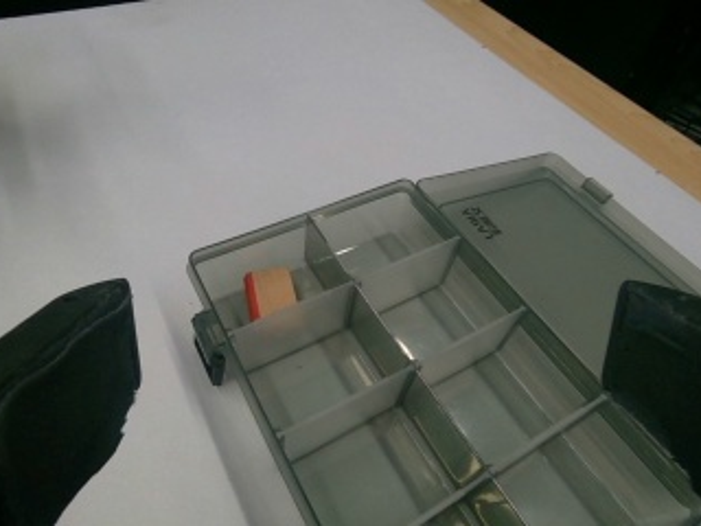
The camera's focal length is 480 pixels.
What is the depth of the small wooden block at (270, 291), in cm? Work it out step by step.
True size ≈ 2.4 cm
Edge pixels: (246, 296), (291, 287)
Apparent size = √((291 − 246)² + (296 − 287)²) = 46 px
Distance = focal length × true size / apparent size = 480 × 2.4 / 46 = 25.0 cm
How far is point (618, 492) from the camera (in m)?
0.201
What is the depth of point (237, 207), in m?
0.306
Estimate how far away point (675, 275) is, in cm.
28.1
